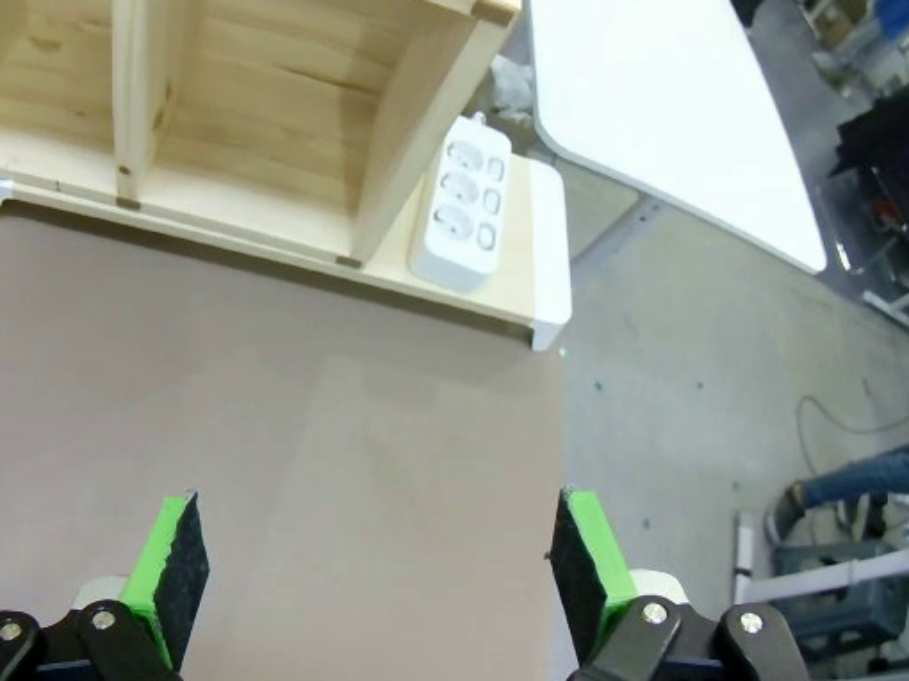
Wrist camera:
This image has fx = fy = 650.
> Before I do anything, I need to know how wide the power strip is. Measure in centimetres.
6.9 centimeters
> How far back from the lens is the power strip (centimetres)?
57.0 centimeters
